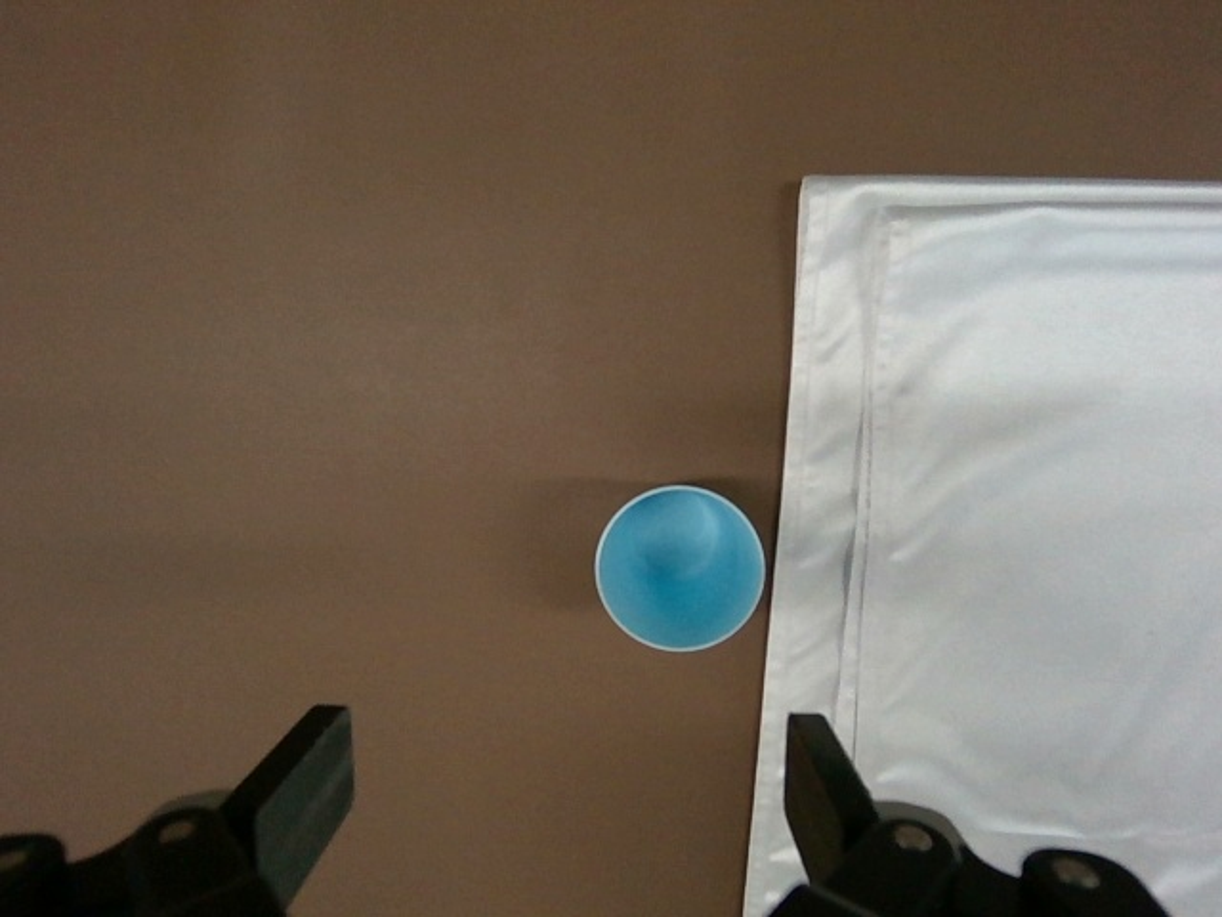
Looking at this photo directly, which side of the picture is the cloth at pixel column 999, row 577 on, left or right? Return JSON.
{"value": "right"}
Rotate the picture 90 degrees clockwise: which edge, top or bottom, is the cloth at pixel column 999, row 577 now closer to? Return JSON.
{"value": "bottom"}
